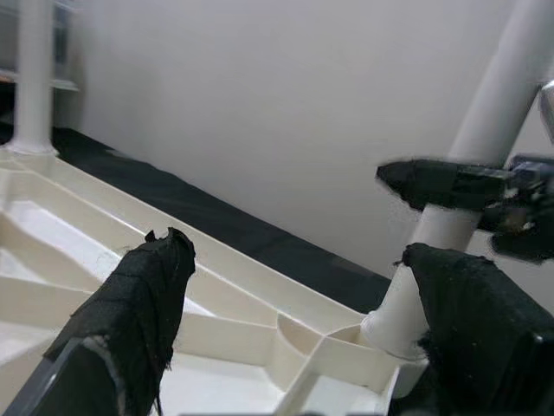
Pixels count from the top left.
d(the surface at (343, 162), the surface at (55, 257)) ... 41.1 centimeters
the surface at (69, 217) camera distance ... 35.7 centimeters
the surface at (69, 217) to the surface at (335, 249) dist ... 37.9 centimeters
the surface at (35, 69) farther than the surface at (55, 257) by ... 14.9 centimeters
more distant: the surface at (438, 255) or the surface at (343, 162) ... The surface at (343, 162)
how much farther the surface at (335, 249) is than the surface at (493, 387) ... 51.0 centimeters
3D distance between the surface at (493, 387) and the surface at (35, 69) ... 53.1 centimeters
